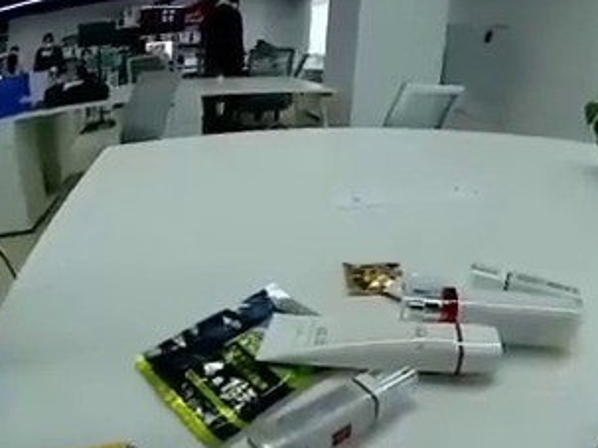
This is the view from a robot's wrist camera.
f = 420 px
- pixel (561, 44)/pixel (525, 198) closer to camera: Pixel (525, 198).
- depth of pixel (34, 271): 0.45 meters.
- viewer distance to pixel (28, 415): 0.25 meters.
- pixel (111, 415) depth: 0.26 meters.
